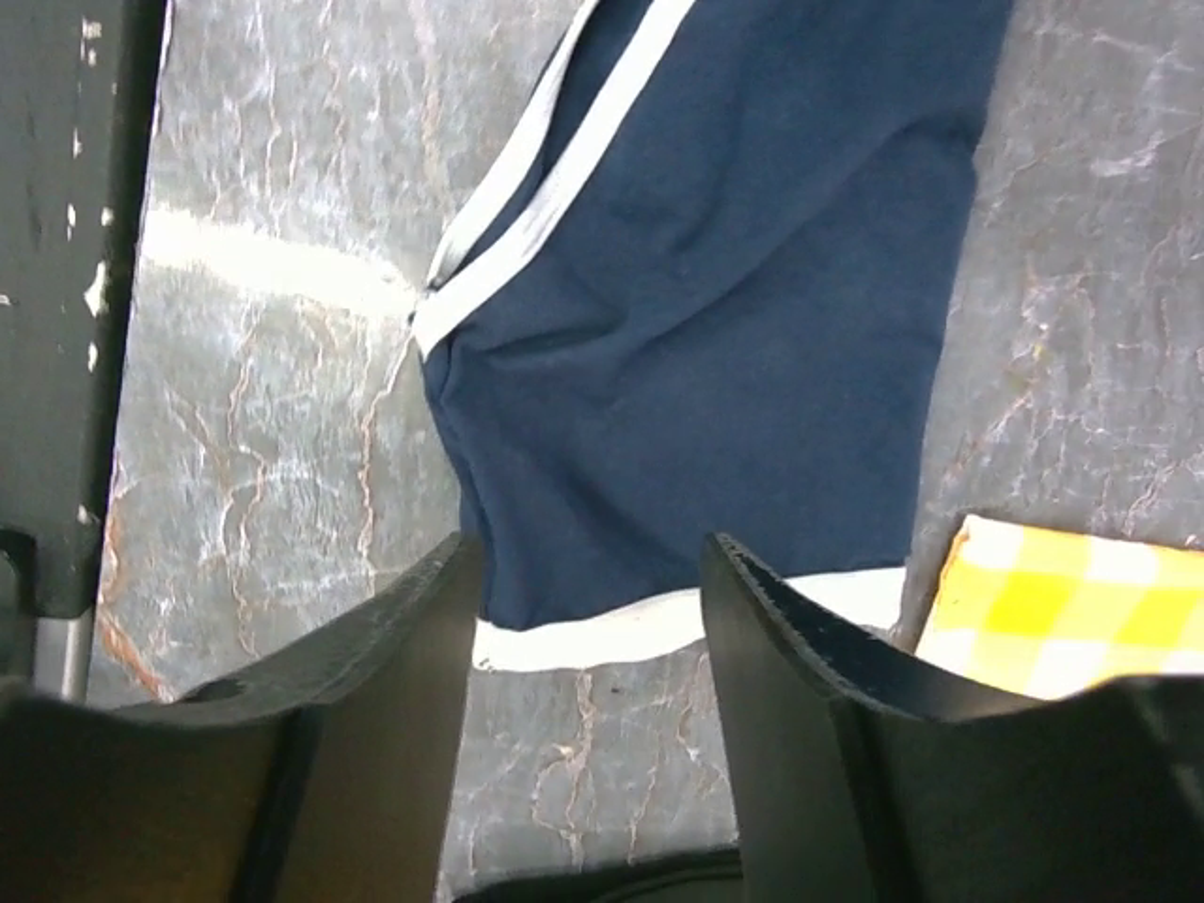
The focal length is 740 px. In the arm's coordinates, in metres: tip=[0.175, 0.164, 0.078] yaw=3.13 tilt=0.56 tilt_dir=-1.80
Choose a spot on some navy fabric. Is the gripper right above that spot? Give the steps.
Navy fabric: at (708, 358)
Going straight down, the gripper lands at: (561, 465)
Error right in the image ≈ 0.041 m
Error up in the image ≈ 0.028 m
Image right, in the arm's axes = (cos(yaw), sin(yaw)) = (cos(3.13), sin(3.13)) = (-1.000, 0.012)
Image up, in the arm's axes = (-sin(yaw), cos(yaw)) = (-0.012, -1.000)
Move = error right × image right + error up × image up = 0.041 × (-1.000, 0.012) + 0.028 × (-0.012, -1.000) = (-0.041, -0.028) m
Target = tip + move = (0.175, 0.164) + (-0.041, -0.028) = (0.134, 0.136) m
Distance to move = √((-0.041)² + (-0.028)²) = 0.050 m
Lined up (within 0.02 m)? 0.050 ≥ 0.02, so no
